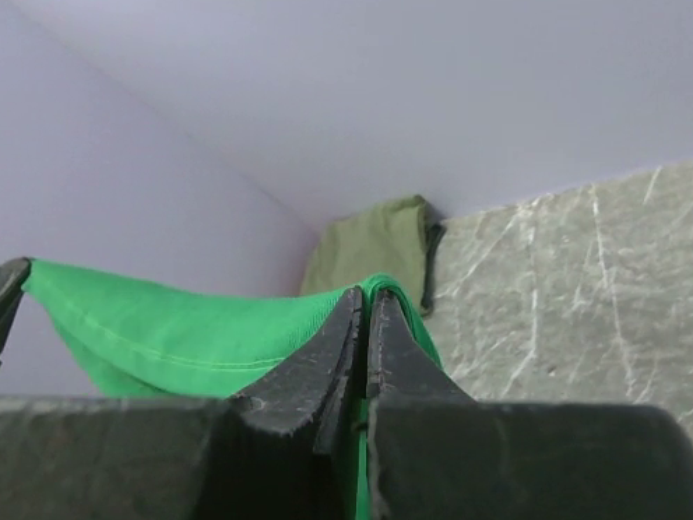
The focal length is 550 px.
Measured from the camera, the spot at 576,140 is 71.4 centimetres away.
The spot at 25,23 is at a depth of 84.5 centimetres.
The z-distance from the camera to the spot at 362,267 is 94.4 centimetres.
By my estimate, the spot at 602,185 is 74.7 centimetres from the camera.
From the viewpoint of this photo, the spot at 572,157 is 74.2 centimetres away.
